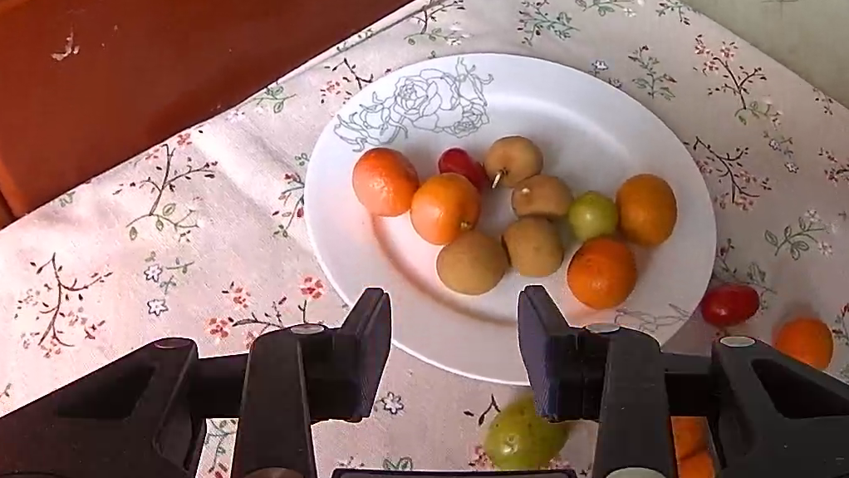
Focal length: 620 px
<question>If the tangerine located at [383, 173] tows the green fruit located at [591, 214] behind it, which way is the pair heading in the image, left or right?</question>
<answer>left</answer>
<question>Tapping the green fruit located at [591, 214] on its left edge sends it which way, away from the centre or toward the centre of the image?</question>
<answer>away from the centre</answer>
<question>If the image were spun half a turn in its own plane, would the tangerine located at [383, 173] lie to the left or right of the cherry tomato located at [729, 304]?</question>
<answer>right</answer>
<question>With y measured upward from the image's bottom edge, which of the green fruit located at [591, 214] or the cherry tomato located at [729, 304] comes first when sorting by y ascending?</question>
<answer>the cherry tomato</answer>
